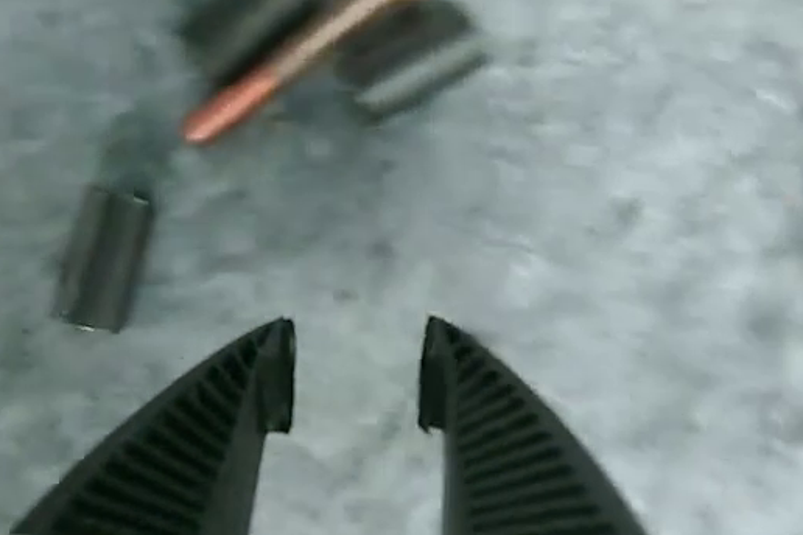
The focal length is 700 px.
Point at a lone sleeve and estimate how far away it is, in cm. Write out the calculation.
Position in the image: (105, 255)
Endpoints: (85, 328), (122, 187)
Size in the image = √((122 - 85)² + (328 - 187)²) = 146 px
Actual size ≈ 3.6 cm
Depth = focal length × actual size / size in the image = 700 × 3.6 / 146 = 17.3 cm
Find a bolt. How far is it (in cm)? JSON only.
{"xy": [301, 39], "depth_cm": 17.7}
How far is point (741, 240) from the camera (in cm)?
17.6
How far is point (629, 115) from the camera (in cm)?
17.9
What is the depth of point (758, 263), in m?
0.175
